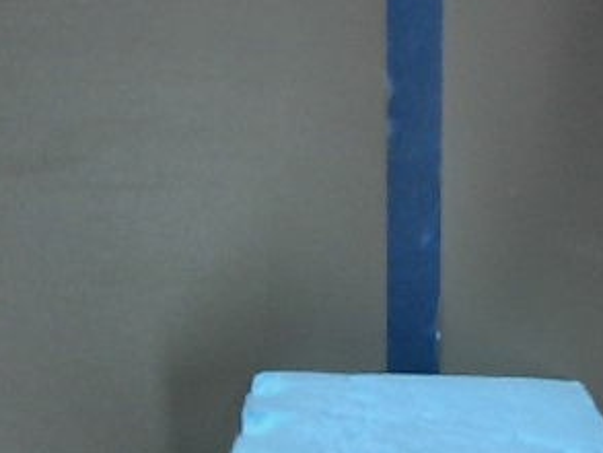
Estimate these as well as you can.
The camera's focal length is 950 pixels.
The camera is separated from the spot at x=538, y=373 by 17.6 centimeters.
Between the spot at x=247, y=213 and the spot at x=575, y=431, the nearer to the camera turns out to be the spot at x=575, y=431.
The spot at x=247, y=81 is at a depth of 17.1 centimeters.
